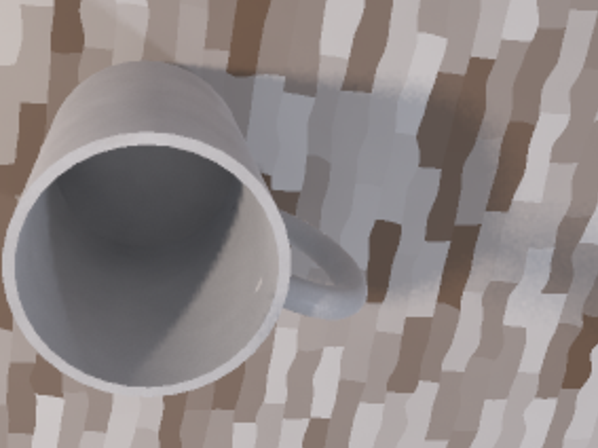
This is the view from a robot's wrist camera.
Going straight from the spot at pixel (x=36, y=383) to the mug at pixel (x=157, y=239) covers 0.08 metres.
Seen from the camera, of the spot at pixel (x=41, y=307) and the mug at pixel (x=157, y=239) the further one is the mug at pixel (x=157, y=239).
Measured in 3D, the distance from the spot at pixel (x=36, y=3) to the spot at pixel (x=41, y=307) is 0.12 metres.
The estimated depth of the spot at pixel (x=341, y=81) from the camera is 0.30 metres.
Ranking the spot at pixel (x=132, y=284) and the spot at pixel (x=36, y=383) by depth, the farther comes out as the spot at pixel (x=36, y=383).
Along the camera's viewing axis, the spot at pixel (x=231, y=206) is 0.29 metres out.
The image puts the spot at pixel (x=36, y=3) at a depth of 0.27 metres.
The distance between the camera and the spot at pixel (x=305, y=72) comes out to 0.30 metres.
